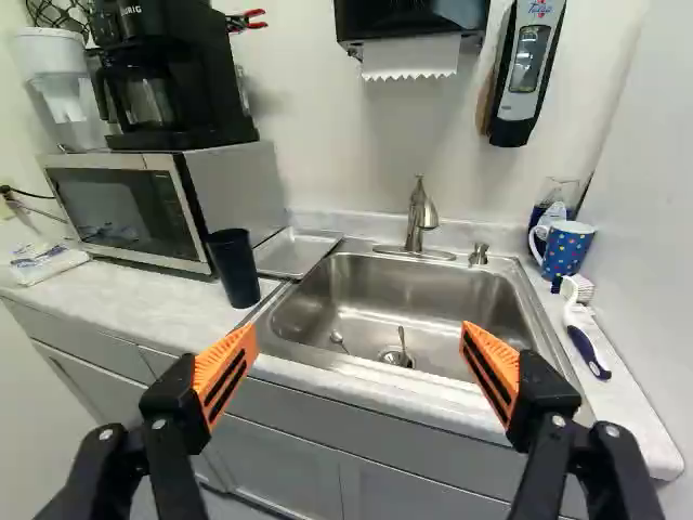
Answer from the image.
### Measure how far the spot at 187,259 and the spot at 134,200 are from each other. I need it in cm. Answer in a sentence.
The distance from the spot at 187,259 to the spot at 134,200 is 18.2 centimetres.

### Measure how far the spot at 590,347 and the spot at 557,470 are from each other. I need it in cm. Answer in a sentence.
The distance from the spot at 590,347 to the spot at 557,470 is 49.6 centimetres.

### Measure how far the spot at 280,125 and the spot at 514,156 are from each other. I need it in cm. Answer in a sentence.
The distance from the spot at 280,125 to the spot at 514,156 is 74.0 centimetres.

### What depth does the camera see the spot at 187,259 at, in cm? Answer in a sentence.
Along the camera's viewing axis, the spot at 187,259 is 67.4 centimetres out.

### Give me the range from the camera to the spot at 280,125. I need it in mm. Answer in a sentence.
From where the picture was taken, the spot at 280,125 is about 875 millimetres away.

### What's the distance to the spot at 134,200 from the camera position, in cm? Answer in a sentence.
The spot at 134,200 is at a depth of 62.8 centimetres.

